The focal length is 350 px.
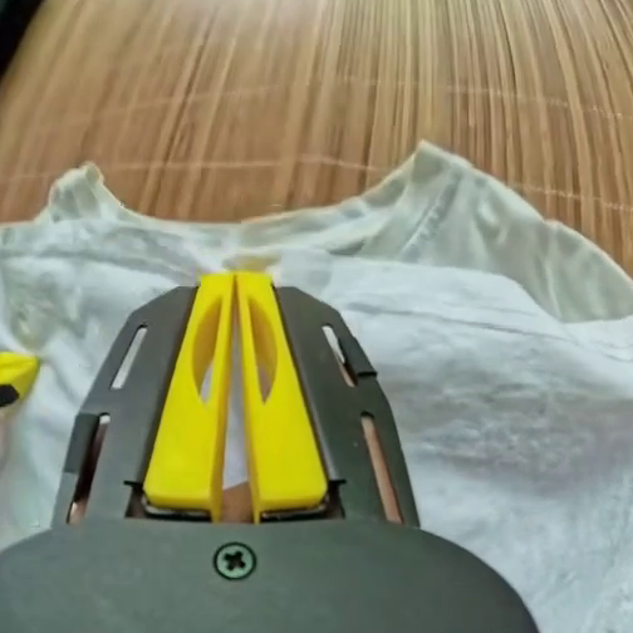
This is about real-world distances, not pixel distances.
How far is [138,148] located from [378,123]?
0.220m

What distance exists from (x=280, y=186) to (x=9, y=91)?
0.642 metres

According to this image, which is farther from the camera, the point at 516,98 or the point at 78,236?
the point at 78,236

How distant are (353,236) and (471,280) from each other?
0.073 meters

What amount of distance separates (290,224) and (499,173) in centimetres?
14.1

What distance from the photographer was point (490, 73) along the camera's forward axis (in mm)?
208

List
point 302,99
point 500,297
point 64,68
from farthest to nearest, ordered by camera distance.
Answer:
point 64,68, point 302,99, point 500,297

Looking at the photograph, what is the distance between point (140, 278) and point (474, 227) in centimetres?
22.8

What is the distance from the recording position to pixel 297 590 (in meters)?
0.045

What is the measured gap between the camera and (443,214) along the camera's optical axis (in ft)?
0.646

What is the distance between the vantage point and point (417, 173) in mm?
206

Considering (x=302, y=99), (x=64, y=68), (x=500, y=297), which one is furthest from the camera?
(x=64, y=68)

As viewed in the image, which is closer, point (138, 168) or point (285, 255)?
point (285, 255)

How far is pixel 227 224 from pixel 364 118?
0.124 meters

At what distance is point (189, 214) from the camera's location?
25.4cm

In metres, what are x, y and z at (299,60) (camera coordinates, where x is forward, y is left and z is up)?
(0.244, 0.004, 0.208)

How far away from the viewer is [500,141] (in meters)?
0.205

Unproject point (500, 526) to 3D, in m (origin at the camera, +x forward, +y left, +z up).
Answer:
(0.171, -0.110, -0.118)

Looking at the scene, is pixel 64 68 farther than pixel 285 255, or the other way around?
pixel 64 68

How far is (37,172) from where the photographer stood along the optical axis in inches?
12.82

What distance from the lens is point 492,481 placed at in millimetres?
174

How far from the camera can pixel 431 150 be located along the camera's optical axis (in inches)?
7.88

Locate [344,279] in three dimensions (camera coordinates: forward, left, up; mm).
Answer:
(203, -17, 21)
